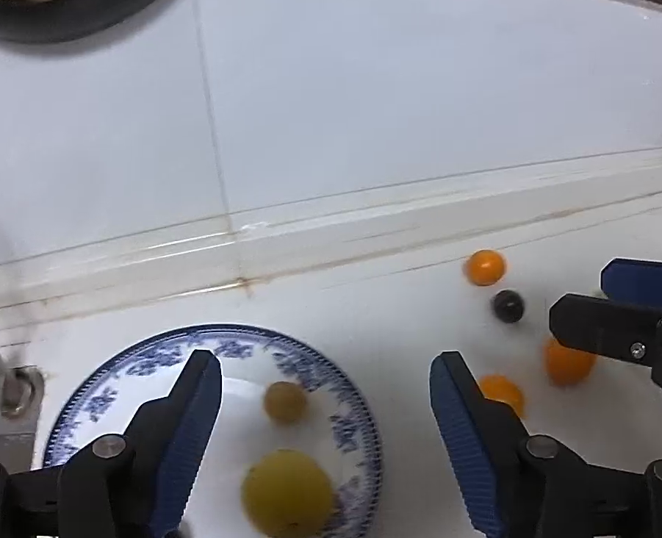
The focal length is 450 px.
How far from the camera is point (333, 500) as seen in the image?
229 millimetres

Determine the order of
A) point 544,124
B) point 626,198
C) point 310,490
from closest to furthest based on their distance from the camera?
point 310,490, point 544,124, point 626,198

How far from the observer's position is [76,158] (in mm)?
297

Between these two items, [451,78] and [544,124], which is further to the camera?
[544,124]

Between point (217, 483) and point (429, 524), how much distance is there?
0.13 m

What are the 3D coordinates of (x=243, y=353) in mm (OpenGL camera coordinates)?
(-63, -61, -317)

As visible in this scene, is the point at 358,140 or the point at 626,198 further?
the point at 626,198

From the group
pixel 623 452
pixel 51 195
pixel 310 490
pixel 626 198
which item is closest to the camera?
pixel 310 490

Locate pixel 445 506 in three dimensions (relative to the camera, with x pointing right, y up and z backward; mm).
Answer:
(66, -138, -231)

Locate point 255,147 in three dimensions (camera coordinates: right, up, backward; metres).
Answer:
(-0.059, 0.094, -0.337)

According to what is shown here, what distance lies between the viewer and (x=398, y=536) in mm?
218

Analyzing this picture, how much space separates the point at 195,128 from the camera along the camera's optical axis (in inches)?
12.39

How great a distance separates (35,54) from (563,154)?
1.638 ft

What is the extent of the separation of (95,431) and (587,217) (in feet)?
1.71

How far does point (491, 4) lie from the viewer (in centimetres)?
30.9

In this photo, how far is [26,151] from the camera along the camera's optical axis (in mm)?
279

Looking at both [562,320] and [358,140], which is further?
[358,140]

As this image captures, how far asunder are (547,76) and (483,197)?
0.450 feet

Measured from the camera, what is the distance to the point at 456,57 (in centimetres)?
33.4

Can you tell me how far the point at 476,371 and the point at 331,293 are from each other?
138mm

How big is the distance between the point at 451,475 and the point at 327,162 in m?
0.26

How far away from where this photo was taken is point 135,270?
35.8 cm

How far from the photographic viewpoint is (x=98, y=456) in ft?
0.23
